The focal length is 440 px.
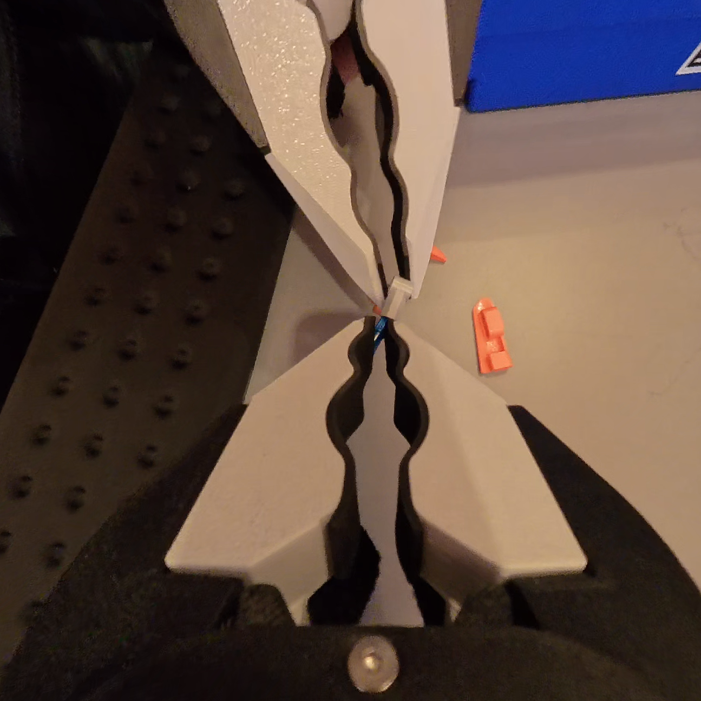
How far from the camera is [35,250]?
0.247 metres

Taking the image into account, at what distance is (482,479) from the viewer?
7.5 cm

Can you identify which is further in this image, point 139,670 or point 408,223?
point 408,223

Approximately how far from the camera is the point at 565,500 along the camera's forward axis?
70 mm

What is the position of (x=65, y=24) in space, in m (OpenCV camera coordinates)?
(-0.154, -0.177, 0.256)

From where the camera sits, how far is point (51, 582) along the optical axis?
0.575 ft

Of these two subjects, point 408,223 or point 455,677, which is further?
point 408,223

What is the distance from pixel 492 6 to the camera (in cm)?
18.8

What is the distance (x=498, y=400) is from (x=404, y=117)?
0.095 meters

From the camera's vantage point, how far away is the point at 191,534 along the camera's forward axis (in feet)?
0.224

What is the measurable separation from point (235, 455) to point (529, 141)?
24.9 cm

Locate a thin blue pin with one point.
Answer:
[379, 327]

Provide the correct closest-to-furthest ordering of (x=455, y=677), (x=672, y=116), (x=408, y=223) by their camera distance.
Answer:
1. (x=455, y=677)
2. (x=408, y=223)
3. (x=672, y=116)

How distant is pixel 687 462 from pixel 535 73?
210 mm

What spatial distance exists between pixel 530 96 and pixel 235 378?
22.3 centimetres

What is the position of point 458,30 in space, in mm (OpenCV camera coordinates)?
(33, -94, 131)

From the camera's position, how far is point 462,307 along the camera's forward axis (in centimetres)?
22.2

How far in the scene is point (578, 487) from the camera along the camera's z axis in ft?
0.239

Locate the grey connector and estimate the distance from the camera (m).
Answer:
[393, 296], 0.153 m
